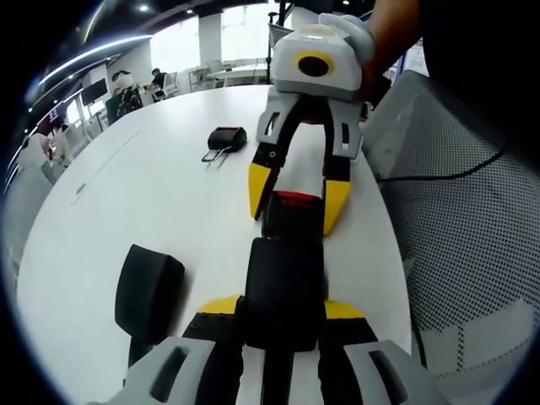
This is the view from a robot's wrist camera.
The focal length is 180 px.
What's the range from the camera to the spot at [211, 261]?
The spot at [211, 261] sits about 14.3 cm away.
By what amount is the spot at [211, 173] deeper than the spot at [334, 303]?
The spot at [211, 173] is farther by 12.2 cm.
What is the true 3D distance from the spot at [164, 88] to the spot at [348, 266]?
About 471.4 cm, straight-line.
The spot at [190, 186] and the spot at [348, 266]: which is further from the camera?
That's the spot at [190, 186].
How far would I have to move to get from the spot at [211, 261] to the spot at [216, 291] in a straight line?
About 2.8 cm.
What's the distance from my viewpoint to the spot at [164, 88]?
Estimated at 269.2 cm.
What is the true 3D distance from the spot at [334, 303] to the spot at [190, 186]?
Around 19.9 cm, point to point.
